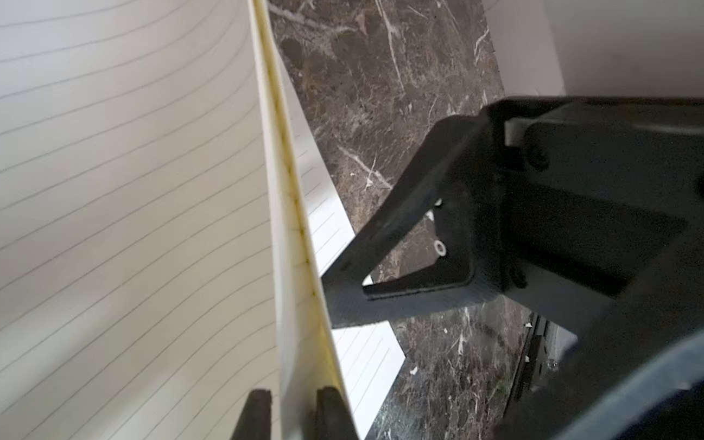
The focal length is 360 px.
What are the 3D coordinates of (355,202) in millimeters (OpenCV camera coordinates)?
(1, -11, 229)

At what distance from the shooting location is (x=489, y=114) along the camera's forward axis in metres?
0.145

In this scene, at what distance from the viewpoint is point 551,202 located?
13.0 centimetres

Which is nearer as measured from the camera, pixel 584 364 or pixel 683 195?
pixel 584 364

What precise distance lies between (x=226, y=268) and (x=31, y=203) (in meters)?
0.072

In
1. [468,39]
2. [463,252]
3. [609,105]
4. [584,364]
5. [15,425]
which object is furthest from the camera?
[468,39]

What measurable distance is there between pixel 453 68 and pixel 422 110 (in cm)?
10.1

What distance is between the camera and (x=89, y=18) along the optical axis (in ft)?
0.367

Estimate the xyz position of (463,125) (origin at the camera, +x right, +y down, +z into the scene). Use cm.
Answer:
(3.6, -3.0, 13.0)

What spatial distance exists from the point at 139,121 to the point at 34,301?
6.6 cm

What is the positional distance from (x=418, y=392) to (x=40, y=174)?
0.825ft

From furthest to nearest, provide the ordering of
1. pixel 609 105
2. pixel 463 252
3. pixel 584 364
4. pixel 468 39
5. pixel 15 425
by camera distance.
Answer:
pixel 468 39 → pixel 463 252 → pixel 609 105 → pixel 15 425 → pixel 584 364

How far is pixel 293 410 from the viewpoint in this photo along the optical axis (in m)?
0.088

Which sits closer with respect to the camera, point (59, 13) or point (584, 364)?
point (584, 364)

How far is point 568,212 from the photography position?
12.7cm

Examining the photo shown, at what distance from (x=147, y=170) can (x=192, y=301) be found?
0.164 ft

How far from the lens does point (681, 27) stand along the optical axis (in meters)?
0.096

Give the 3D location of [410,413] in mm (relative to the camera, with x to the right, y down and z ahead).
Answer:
(36, 119, 257)

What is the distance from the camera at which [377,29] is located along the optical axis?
0.274 m

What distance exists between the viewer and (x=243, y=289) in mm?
155

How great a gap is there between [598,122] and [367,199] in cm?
14.5

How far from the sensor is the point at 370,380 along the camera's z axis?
224mm

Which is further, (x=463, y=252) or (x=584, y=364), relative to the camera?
(x=463, y=252)
